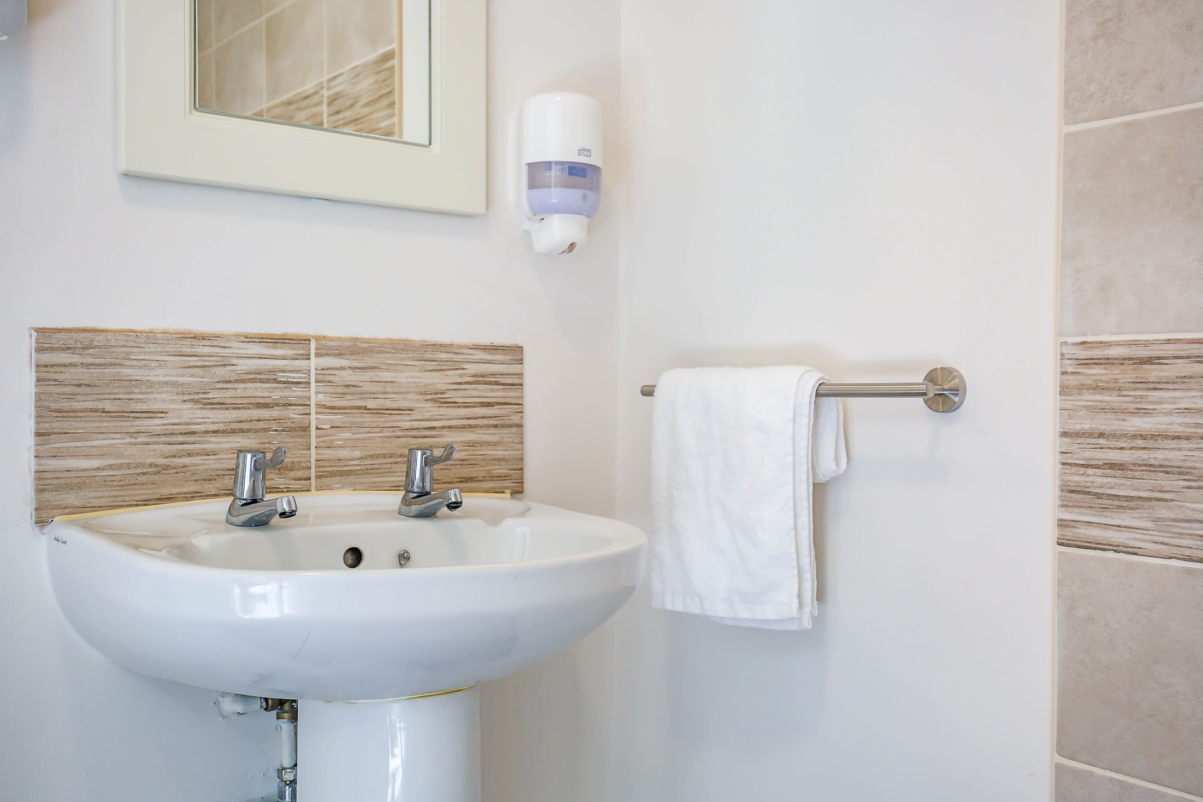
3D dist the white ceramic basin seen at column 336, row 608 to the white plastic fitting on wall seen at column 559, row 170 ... 0.71 m.
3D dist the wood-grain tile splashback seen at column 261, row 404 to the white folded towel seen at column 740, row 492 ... 0.56 m.
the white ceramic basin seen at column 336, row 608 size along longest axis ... 0.51 m.
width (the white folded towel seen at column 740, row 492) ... 0.21 m.
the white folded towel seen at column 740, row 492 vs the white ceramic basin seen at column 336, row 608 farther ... The white folded towel.
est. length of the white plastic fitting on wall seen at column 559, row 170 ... 0.21 m.
